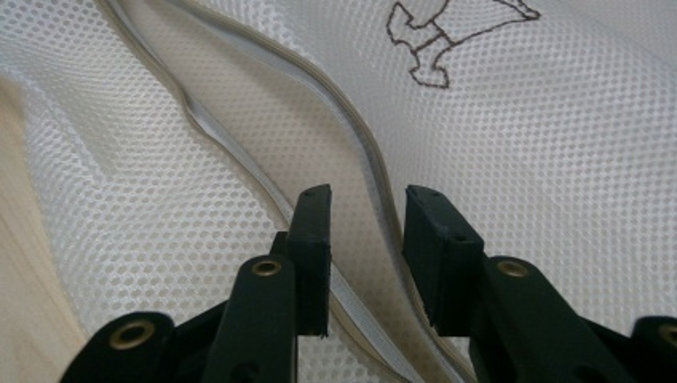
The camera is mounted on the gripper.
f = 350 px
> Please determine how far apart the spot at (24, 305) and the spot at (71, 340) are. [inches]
around 0.9 in
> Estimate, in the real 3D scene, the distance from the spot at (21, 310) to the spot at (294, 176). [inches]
around 4.4 in
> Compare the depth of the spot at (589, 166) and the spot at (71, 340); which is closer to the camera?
the spot at (71, 340)
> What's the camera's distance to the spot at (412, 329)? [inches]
around 4.8 in
